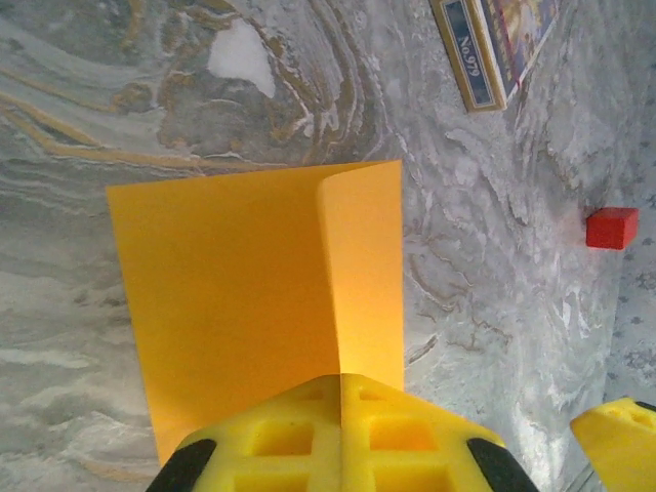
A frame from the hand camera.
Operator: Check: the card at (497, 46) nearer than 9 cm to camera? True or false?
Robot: False
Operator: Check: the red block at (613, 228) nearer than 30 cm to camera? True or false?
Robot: False
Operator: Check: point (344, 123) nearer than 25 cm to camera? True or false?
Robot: True
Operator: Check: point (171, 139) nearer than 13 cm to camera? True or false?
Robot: True
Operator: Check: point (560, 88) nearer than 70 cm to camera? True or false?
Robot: True
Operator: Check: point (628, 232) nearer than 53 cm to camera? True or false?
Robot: True
